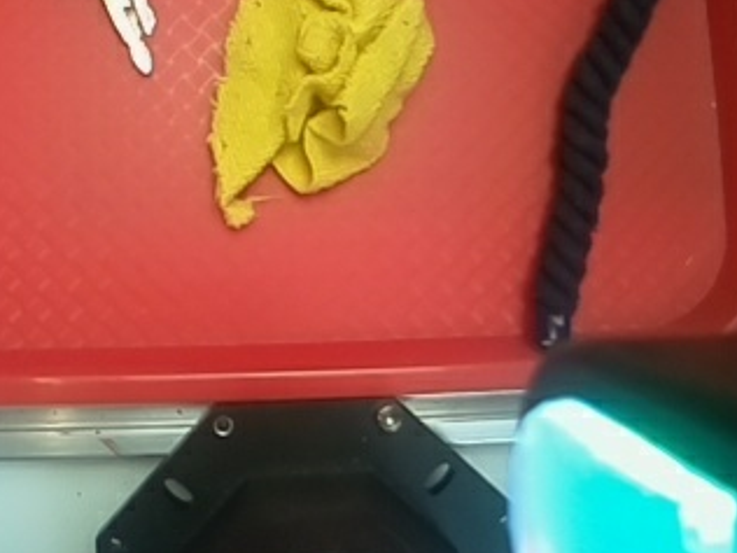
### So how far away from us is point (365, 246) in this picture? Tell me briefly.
The estimated depth of point (365, 246) from the camera is 297 mm.

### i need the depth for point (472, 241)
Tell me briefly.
The camera is separated from point (472, 241) by 305 mm.

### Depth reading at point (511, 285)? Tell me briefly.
Point (511, 285) appears at a camera distance of 309 mm.

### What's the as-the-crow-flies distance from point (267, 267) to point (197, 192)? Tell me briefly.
The direct distance between point (267, 267) and point (197, 192) works out to 39 mm.

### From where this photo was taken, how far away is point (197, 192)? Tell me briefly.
Point (197, 192) sits 285 mm from the camera.

